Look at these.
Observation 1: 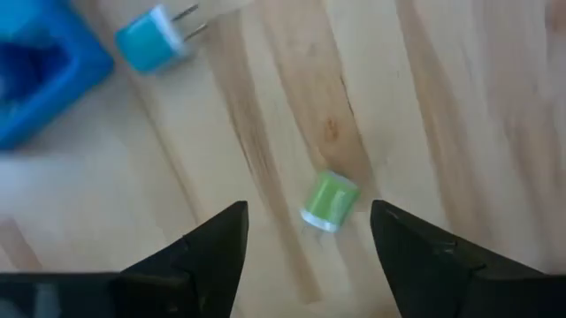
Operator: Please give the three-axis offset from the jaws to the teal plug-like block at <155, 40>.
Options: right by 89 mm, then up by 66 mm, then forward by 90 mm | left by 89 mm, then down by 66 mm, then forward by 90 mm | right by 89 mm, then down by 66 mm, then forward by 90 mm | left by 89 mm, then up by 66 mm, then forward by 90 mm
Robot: left by 89 mm, then up by 66 mm, then forward by 90 mm
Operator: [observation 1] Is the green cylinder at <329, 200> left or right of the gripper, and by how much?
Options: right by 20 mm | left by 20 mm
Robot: right by 20 mm
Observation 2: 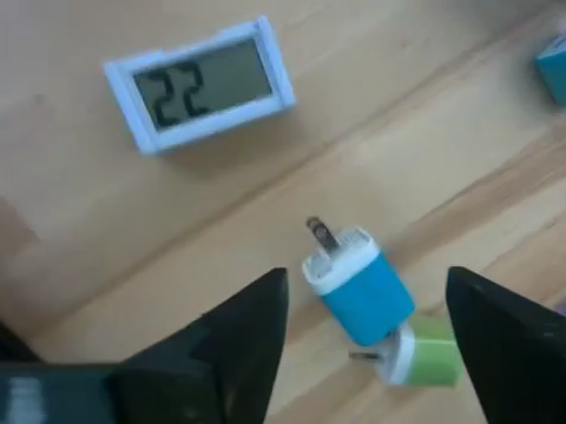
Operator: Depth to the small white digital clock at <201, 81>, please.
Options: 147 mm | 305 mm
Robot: 147 mm
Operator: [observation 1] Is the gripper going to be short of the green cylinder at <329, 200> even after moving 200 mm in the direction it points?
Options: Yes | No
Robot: No
